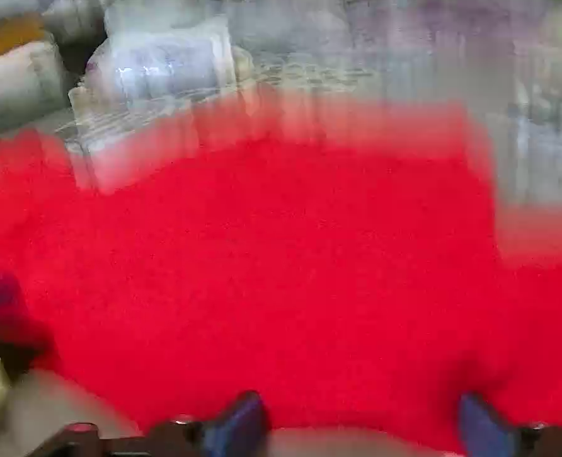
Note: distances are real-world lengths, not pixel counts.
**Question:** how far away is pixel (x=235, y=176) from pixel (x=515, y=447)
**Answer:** 24.0 centimeters

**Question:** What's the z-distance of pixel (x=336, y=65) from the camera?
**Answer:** 71.1 centimeters

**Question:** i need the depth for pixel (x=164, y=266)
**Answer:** 21.2 centimeters

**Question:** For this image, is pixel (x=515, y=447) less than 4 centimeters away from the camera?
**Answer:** no

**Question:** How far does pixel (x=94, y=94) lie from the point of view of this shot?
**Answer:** 59.5 centimeters

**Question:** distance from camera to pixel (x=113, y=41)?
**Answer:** 62.4 centimeters

